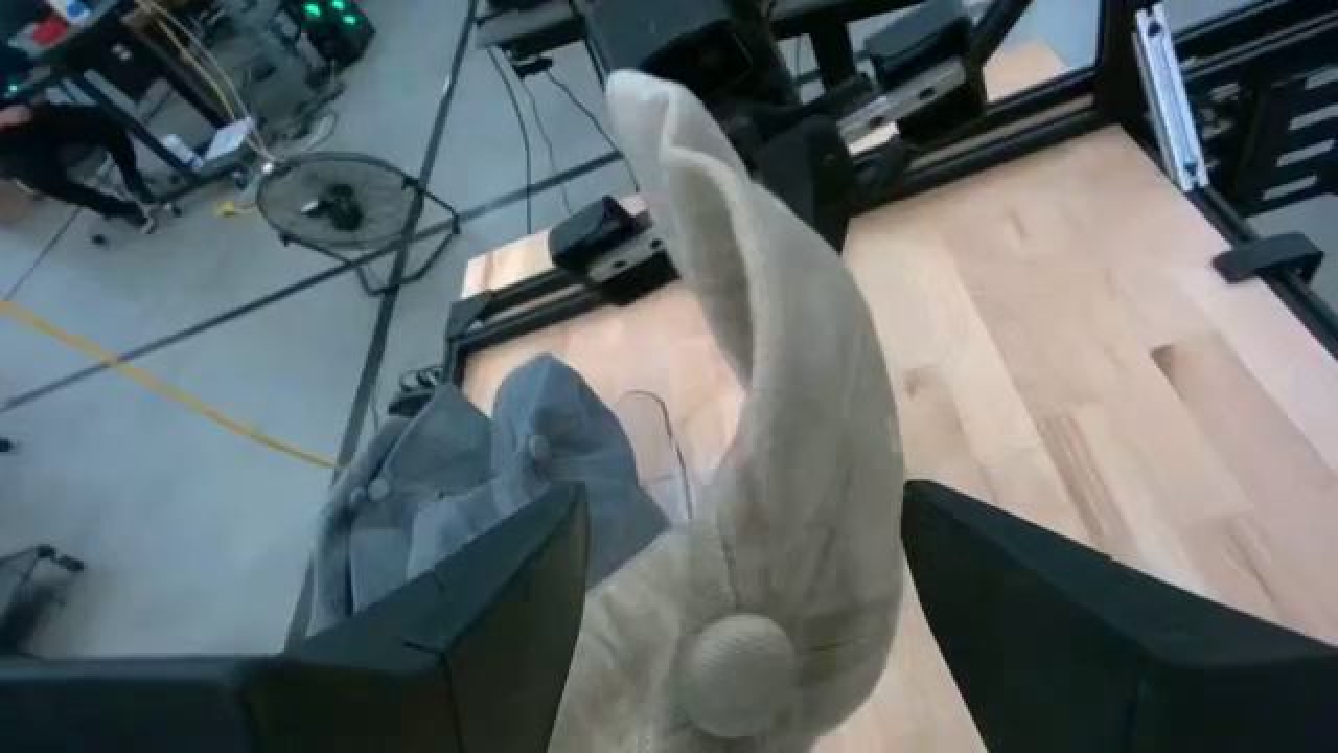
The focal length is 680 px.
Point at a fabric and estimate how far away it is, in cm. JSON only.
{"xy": [452, 469], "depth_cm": 48.6}
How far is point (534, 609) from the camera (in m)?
0.079
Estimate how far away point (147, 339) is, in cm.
331.4
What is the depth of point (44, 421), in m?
3.189
